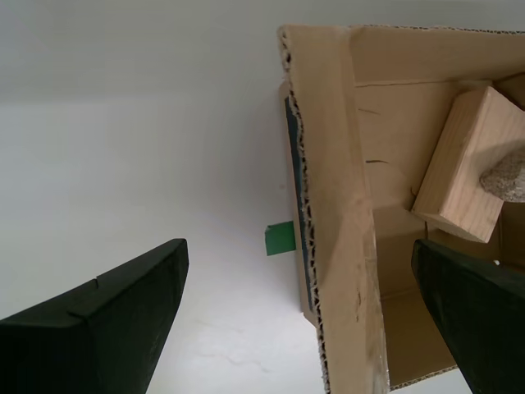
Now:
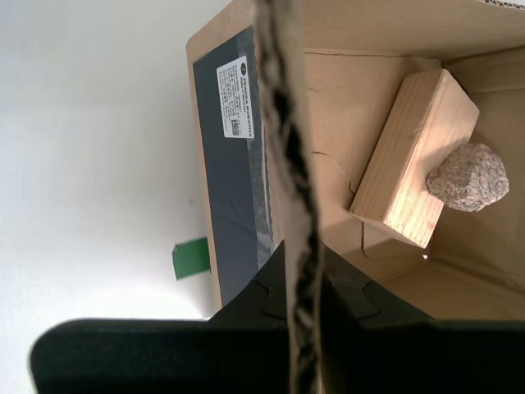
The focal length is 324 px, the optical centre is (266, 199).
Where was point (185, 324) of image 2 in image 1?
on the gripper
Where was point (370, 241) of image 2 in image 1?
[434, 240]
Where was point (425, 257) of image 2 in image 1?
[497, 263]
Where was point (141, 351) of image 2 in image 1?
on the gripper
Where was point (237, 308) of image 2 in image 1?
on the gripper
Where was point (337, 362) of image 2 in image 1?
on the gripper
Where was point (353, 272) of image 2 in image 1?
on the gripper
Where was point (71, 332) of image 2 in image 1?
on the gripper
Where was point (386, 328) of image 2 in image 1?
on the gripper
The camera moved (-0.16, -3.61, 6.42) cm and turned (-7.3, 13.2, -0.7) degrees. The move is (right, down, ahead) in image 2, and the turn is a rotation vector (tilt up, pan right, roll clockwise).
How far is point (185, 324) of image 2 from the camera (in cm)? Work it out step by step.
In image 1: it moves with the camera, so can't triangulate
Depth by eye ≈ 3.5 cm
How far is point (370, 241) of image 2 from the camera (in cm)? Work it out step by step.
In image 1: (434, 240)
Lens distortion: small
Corrected for the turn = (434, 240) rotated by (7.3, -13.2, 0.7) degrees = (347, 198)
Parallax in y = 198 − 241 = -43 px
Pixels from centre = 198 − 199 = -1 px
Depth = (focal length × move down − pixels from centre × move ahead) / parallax = (324 × (-3.61) − (-1) × 6.42) / (-43) = (-1169.64 − (-6.42)) / (-43) = -1163.22 / (-43) = 27.1 cm
